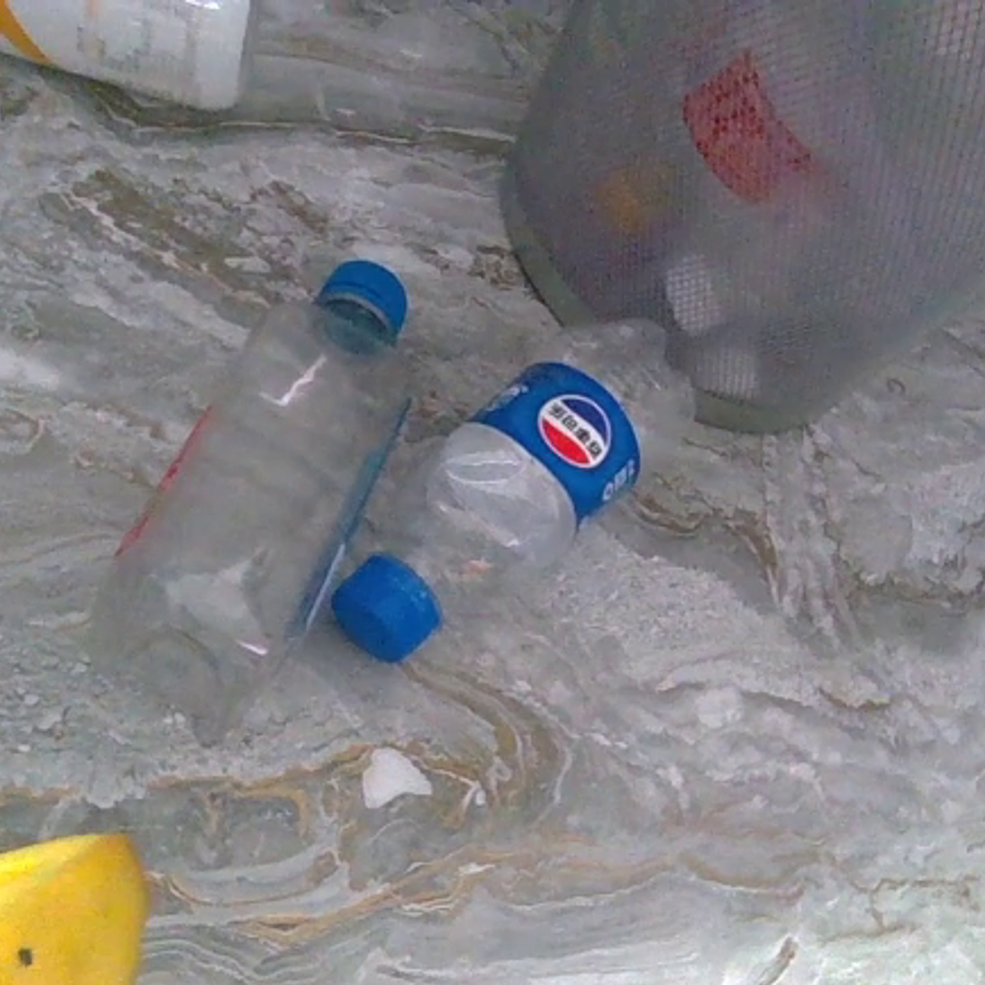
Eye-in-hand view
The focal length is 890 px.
If the plain bottle at (255, 511) were pushed straight toward the blue-label bottle at (516, 482), which way would it move from the camera's view, left or right?
right
Suppose the arm on whichever side of the frame is closer handles the plain bottle at (255, 511). Is that the right-side arm?
no
